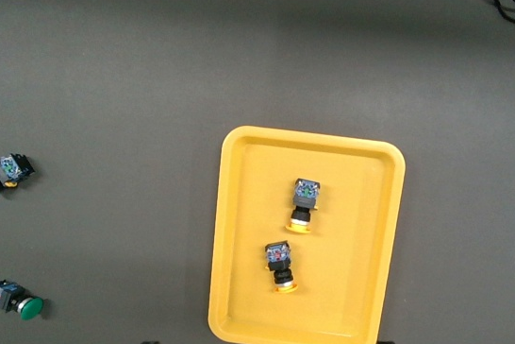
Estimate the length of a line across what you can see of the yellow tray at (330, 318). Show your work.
True size: about 26.3 cm
Opposite edges: (215, 231), (391, 253)
Size in pixels = sqrt((391 - 215)^2 + (253 - 231)^2) = 177 px
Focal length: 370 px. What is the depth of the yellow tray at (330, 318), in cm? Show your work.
Depth = focal length * true size / size in pixels = 370 * 26.3 / 177 = 55.0 cm
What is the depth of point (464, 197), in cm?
54.6
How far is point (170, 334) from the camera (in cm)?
61.8
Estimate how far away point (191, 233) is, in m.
0.587
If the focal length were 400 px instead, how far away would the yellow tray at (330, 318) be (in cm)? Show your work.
Depth = focal length * true size / size in pixels = 400 * 26.3 / 177 = 59.4 cm
